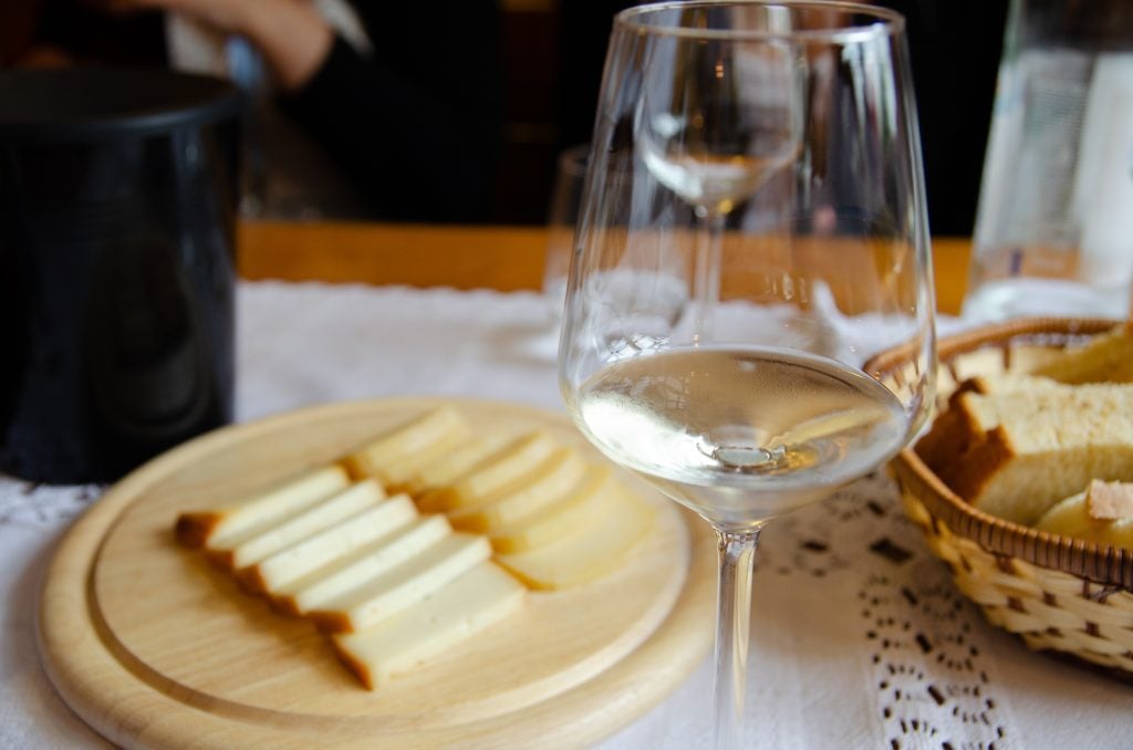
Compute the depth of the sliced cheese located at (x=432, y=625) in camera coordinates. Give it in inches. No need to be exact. 23 in.
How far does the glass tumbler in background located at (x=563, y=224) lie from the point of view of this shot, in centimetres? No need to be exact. 84 cm.
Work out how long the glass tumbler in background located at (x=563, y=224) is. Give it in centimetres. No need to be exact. 9 cm.
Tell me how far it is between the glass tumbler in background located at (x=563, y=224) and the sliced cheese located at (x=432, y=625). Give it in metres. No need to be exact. 0.31 m.
